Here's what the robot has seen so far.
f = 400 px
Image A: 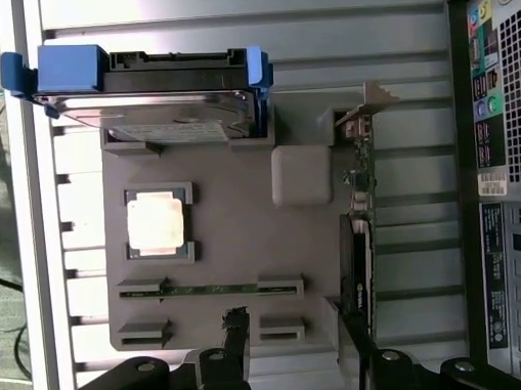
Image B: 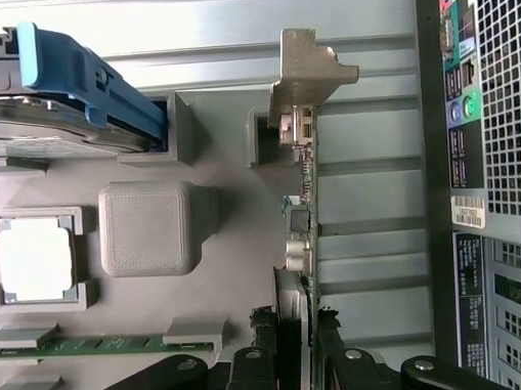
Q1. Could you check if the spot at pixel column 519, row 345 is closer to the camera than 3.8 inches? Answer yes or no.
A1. no

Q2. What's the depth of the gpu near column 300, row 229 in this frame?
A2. 5.9 inches

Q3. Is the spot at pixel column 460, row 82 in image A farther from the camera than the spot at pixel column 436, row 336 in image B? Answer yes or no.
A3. yes

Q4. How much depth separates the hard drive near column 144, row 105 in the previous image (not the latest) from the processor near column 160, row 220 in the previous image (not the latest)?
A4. 4.9 inches

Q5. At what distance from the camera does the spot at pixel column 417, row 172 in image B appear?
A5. 10.3 inches

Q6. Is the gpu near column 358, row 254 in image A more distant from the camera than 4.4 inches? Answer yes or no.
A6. yes

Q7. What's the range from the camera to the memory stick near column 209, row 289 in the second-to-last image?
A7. 12.5 inches

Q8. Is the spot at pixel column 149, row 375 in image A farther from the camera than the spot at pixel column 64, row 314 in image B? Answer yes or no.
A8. no

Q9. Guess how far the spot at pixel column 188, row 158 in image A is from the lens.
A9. 13.0 inches

